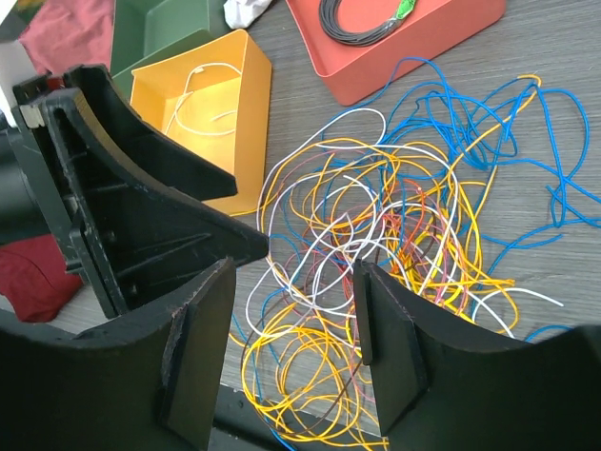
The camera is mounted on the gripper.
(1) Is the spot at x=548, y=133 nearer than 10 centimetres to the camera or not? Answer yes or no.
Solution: No
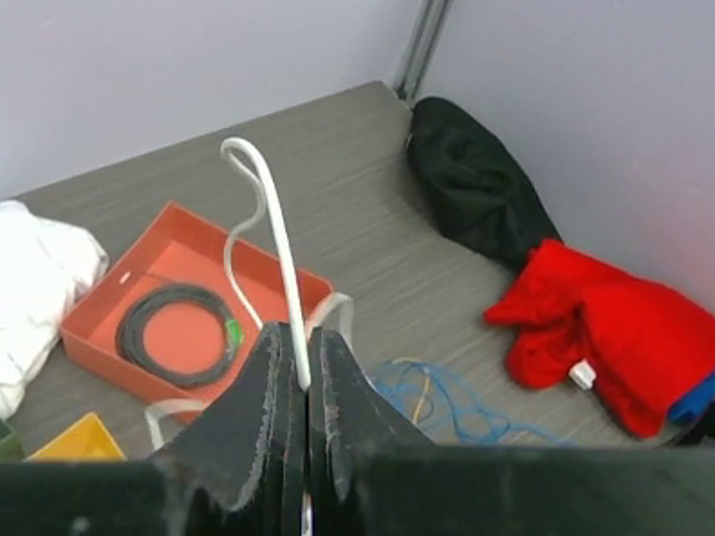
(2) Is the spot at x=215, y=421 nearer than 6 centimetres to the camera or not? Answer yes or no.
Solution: No
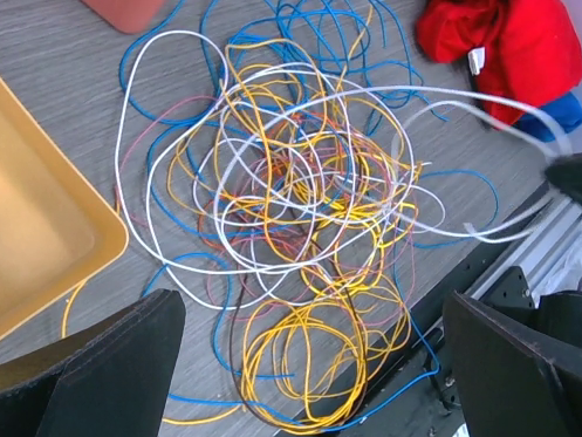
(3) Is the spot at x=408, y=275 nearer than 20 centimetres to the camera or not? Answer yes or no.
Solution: No
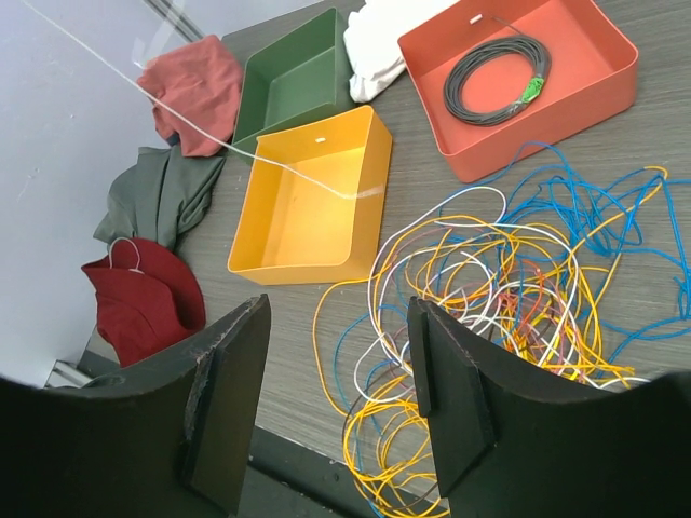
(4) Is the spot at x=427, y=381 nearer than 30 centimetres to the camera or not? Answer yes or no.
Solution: Yes
